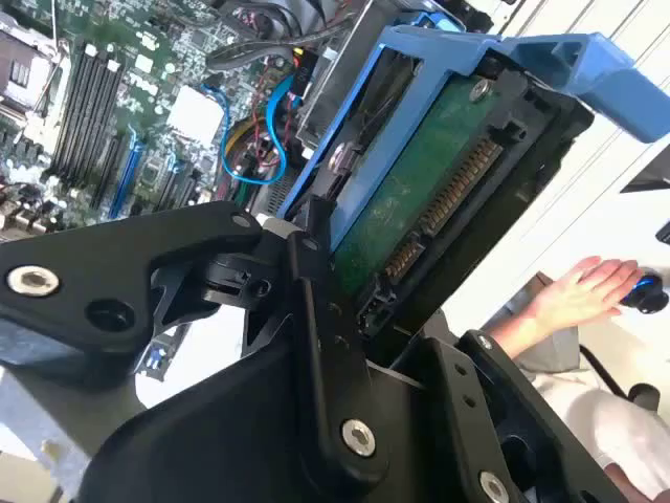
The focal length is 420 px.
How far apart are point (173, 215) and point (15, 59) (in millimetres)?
417

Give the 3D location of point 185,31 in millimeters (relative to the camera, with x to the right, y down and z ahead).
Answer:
(-133, -196, 370)

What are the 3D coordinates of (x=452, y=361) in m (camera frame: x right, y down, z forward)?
(0.028, 0.026, 0.098)

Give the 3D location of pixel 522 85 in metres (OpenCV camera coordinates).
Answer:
(0.041, -0.035, 0.088)

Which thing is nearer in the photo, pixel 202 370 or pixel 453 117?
pixel 453 117

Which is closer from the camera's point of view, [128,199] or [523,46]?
[523,46]

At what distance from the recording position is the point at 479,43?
102 millimetres

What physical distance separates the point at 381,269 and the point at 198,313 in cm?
5.2

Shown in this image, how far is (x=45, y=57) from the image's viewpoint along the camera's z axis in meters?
0.38

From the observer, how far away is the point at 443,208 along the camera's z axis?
0.335ft

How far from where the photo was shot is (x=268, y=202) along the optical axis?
1.049 feet

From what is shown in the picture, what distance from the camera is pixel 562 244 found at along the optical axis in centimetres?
51.0

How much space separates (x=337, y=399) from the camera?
0.226 ft

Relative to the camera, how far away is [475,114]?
98 mm

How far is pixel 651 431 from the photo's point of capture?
75.2 centimetres

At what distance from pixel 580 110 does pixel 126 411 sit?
0.337 feet

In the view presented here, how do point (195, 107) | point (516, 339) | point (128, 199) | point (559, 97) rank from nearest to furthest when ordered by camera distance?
point (559, 97) < point (195, 107) < point (128, 199) < point (516, 339)

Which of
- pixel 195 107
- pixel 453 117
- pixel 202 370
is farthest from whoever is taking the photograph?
pixel 202 370

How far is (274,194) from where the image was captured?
33.7 cm

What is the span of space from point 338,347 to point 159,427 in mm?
34

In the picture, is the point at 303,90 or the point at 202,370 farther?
the point at 202,370

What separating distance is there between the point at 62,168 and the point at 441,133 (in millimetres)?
454
